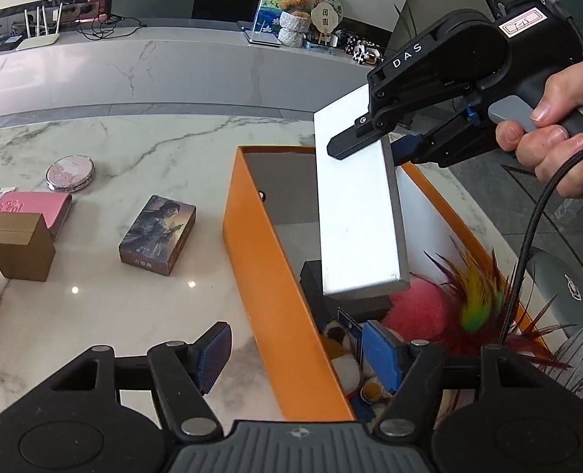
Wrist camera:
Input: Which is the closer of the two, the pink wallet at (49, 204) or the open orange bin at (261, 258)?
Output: open orange bin
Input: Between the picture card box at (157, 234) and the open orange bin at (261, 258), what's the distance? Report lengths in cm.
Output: 12.5
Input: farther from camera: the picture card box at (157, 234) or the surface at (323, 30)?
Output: surface at (323, 30)
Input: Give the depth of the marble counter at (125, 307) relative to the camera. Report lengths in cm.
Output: 28.2
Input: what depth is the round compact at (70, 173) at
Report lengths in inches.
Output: 14.0
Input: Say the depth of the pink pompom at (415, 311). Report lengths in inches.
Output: 11.4
